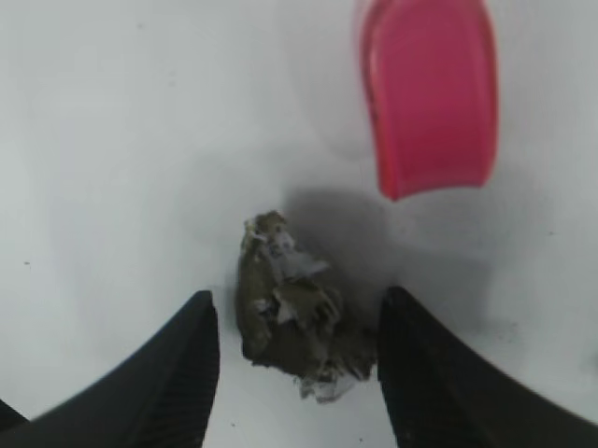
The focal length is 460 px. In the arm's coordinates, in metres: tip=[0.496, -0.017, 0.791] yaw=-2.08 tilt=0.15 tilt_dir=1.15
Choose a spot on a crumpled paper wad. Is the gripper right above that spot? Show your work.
Crumpled paper wad: pixel (294, 318)
Spot straight below the gripper: (296, 302)
Offset right in the picture: about 0.001 m
Offset up in the picture: about 0.008 m, after correcting for the viewing angle (in raw pixels, the point is below the landing spot)
Picture right, in the arm's axes = (cos(yaw), sin(yaw)) = (cos(-2.08), sin(-2.08)) = (-0.487, -0.873)
Picture up, in the arm's axes = (-sin(yaw), cos(yaw)) = (0.873, -0.487)
Move = offset right * picture right + offset up * picture up = 0.001 * (-0.487, -0.873) + 0.008 * (0.873, -0.487) = (0.006, -0.005) m
Target = tip + move = (0.496, -0.017) + (0.006, -0.005) = (0.502, -0.022) m
Distance to move = sqrt(0.006^2 + (-0.005)^2) = 0.008 m
Lined up (within 0.02 m)? 0.008 < 0.02, so yes
